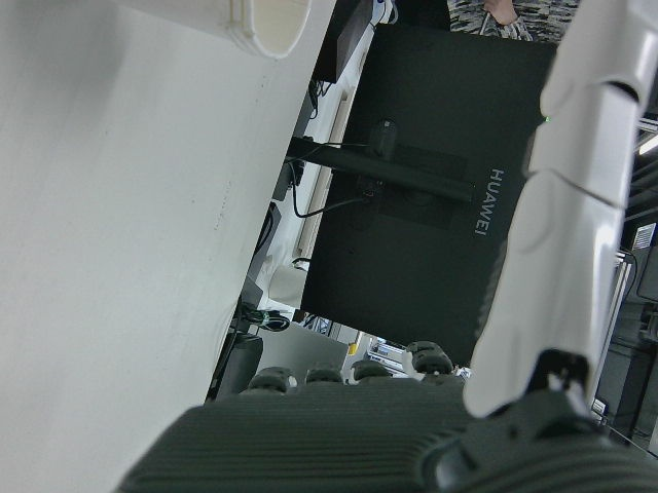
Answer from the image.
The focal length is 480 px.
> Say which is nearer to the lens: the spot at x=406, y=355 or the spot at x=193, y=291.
spot at x=406, y=355
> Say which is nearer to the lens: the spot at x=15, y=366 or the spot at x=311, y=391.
spot at x=311, y=391
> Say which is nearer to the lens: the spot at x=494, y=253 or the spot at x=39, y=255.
spot at x=39, y=255
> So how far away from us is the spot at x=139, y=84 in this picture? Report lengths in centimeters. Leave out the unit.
33.1
